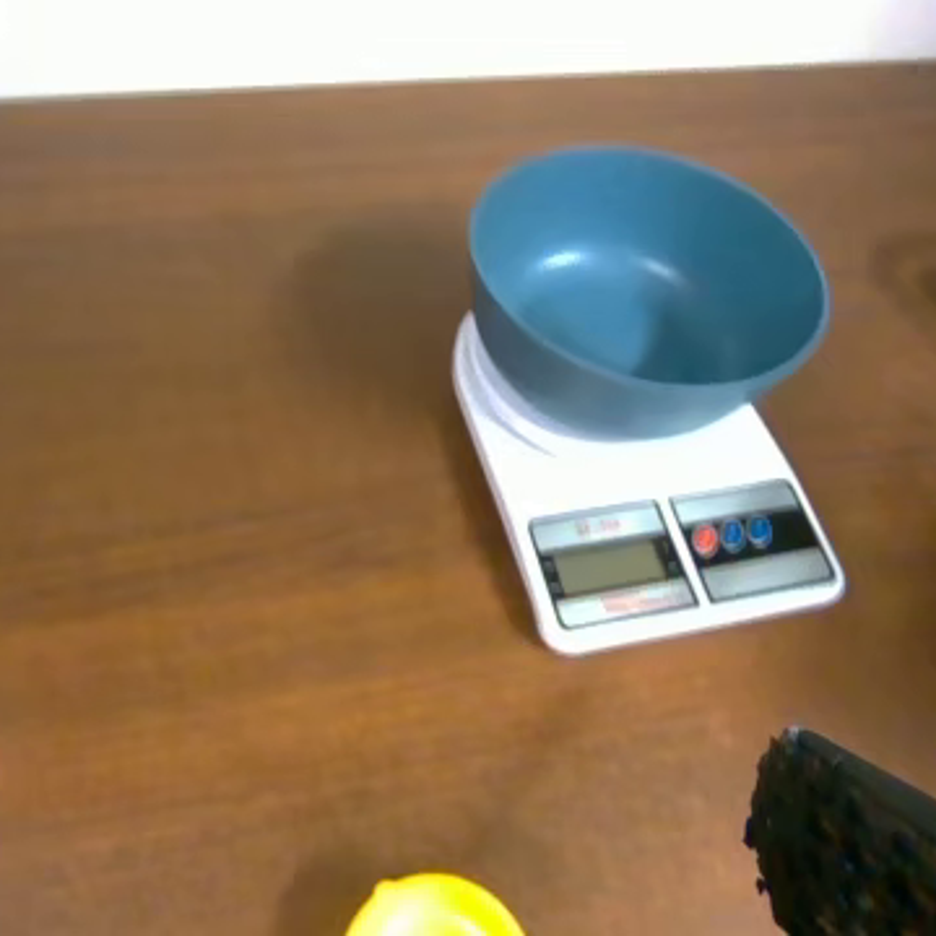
Suppose the image is cut in two down the middle and only the left piece is saved. Is the part of the scale at [669, 542] in the saved piece?
no
If this photo were flipped top-to-bottom, on which side would the bowl at [651, 284] appear, right or left?
right
